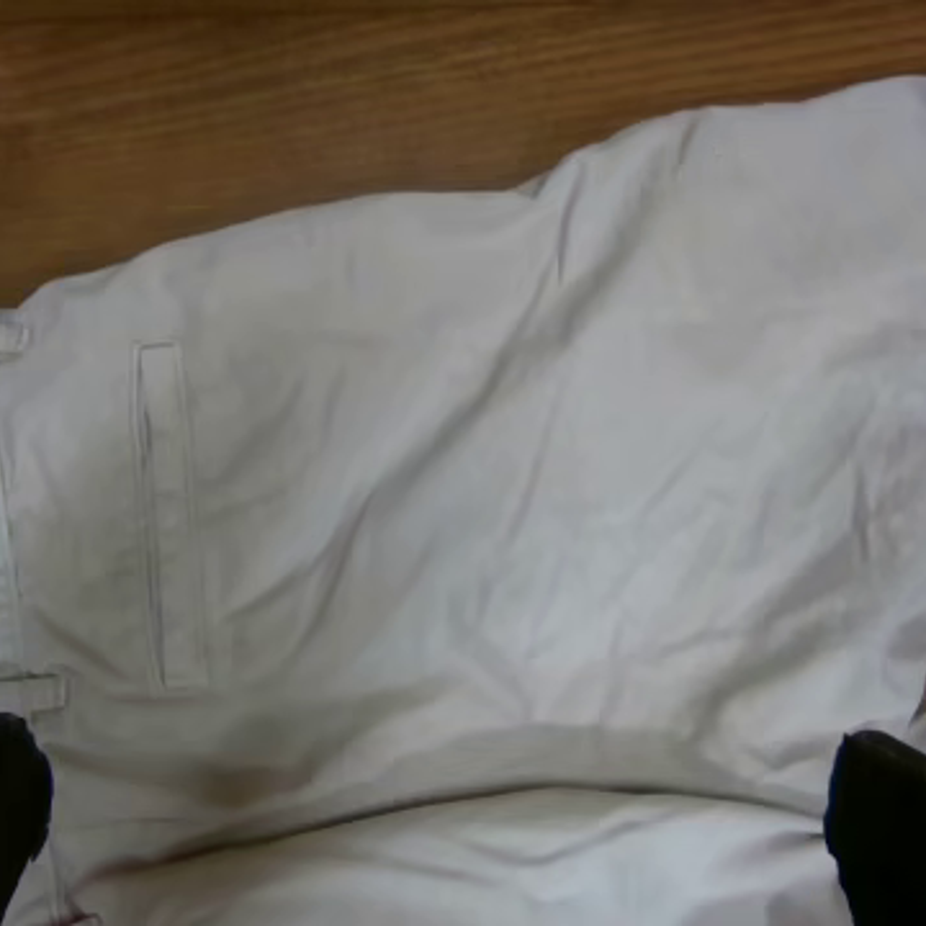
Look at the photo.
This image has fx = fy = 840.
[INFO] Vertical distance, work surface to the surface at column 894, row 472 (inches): 0
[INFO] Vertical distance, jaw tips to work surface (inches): 10
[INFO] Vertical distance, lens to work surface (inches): 14
